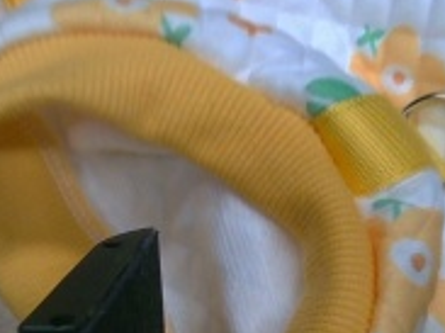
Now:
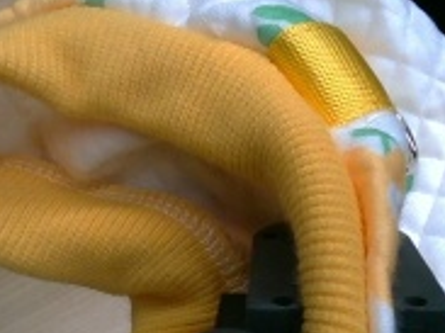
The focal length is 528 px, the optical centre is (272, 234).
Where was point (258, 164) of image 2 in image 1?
moved
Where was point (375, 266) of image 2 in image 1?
moved
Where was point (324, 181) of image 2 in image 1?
moved
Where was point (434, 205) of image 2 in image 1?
moved
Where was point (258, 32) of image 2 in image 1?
moved
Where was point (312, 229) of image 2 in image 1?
moved
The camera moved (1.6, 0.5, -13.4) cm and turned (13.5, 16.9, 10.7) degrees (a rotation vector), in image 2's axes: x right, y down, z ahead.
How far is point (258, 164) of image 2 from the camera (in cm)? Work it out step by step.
Match in image 1: it moved, so can't triangulate
Depth ~ 9.1 cm
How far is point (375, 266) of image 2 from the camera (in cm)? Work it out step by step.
Match in image 1: it moved, so can't triangulate
Depth ~ 8.4 cm
